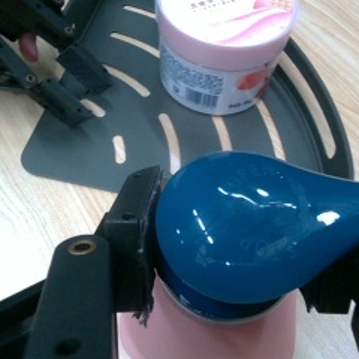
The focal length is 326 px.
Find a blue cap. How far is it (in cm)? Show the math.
Location: (259, 225)
Opposite edges: (222, 153), (307, 283)
Span in pixels = √((307 − 222)² + (283 − 153)²) = 155 px
Real span ≈ 3.7 cm
Distance = focal length × real span / span in pixels = 326 × 3.7 / 155 = 7.8 cm
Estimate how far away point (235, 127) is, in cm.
25.6
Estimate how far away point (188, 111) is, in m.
0.260
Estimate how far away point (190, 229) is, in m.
0.075
